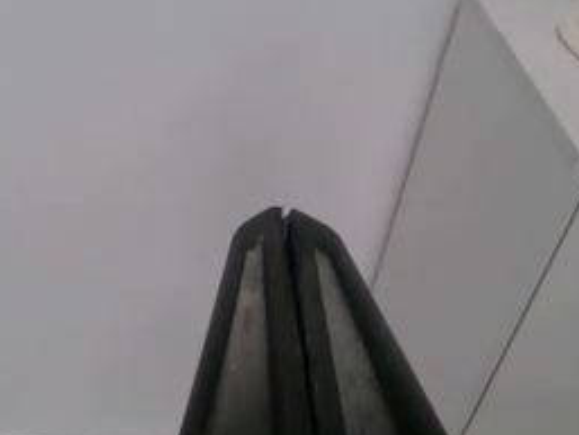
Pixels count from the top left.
**Question:** How far is point (140, 258) from me, looking through this camera (cm)?
**Answer:** 85 centimeters

**Question:** Work out how far point (113, 373) is from the camera's viewpoint. In cm, please.
**Answer:** 95 centimeters

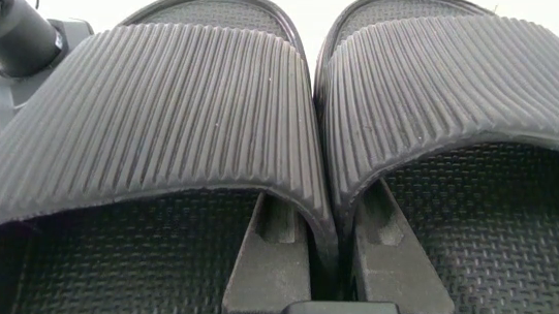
**Question:** How far is point (240, 13) from me, looking through this camera (cm)?
**Answer:** 14 centimeters

**Question:** Work out how far point (475, 198) is from the camera's viewpoint. In cm, please.
**Answer:** 10 centimeters

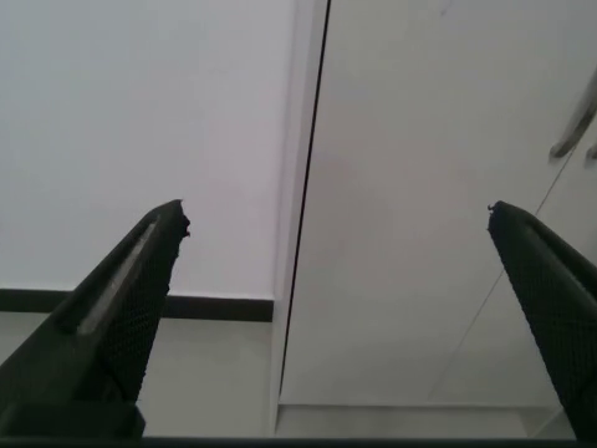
**Question:** How far is point (361, 137) from me, looking through this camera (cm)?
**Answer:** 38 centimeters

**Question:** Work out how far the handles at (593, 108) is from the camera's viewpoint. In cm, please.
**Answer:** 37 centimeters

